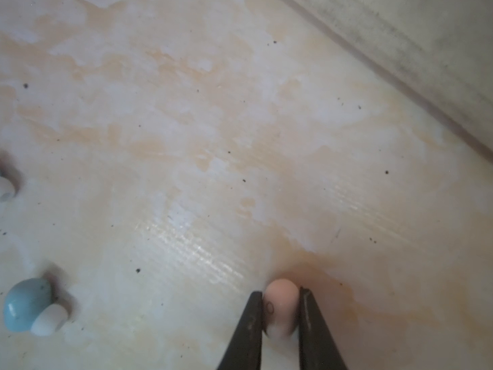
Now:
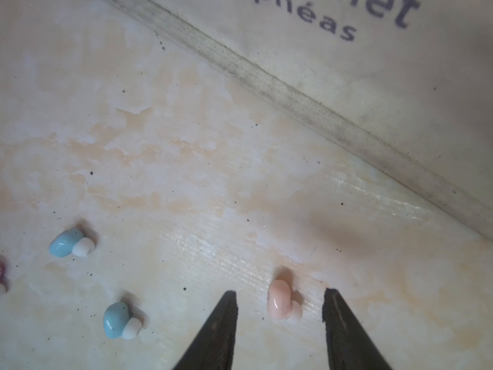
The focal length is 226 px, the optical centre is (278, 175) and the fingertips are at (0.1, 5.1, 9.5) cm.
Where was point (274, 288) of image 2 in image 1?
[273, 286]
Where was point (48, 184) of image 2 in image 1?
out of view
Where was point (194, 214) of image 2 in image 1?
[166, 163]
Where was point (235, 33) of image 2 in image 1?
out of view
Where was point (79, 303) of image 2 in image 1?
out of view
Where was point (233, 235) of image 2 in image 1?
[219, 200]
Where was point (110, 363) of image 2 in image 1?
[15, 367]
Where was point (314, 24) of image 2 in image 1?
out of view
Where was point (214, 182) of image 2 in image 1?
[201, 118]
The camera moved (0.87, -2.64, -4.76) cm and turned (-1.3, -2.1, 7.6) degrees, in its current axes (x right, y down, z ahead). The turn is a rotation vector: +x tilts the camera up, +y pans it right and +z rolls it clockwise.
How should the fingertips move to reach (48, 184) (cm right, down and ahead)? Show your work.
Same point in image 1: out of view, so can't triangulate
Depth ≈ 17.3 cm
Right of the camera = (x − centre x) × depth / focal length = (48 − 278) × 17.3 / 226 = -17.6 cm
Down from the camera = (y − centre y) × depth / focal length = (184 − 175) × 17.3 / 226 = 0.7 cm
From the fingertips = (right, down, depth) − fingertips = (-17.6, 0.7, 17.3) − (0.1, 5.1, 9.5) = (-17.7, -4.4, 7.8) cm
Between the fingers? no
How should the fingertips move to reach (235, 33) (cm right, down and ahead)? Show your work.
Same point in image 1: out of view, so can't triangulate
Depth ≈ 12.9 cm
Right of the camera ≈ -2.5 cm
Down from the camera ≈ -7.5 cm
From the fingertips = (right, down, depth) − fingertips = (-2.5, -7.5, 12.9) − (0.1, 5.1, 9.5) = (-2.6, -12.6, 3.4) cm
Between the fingers? no
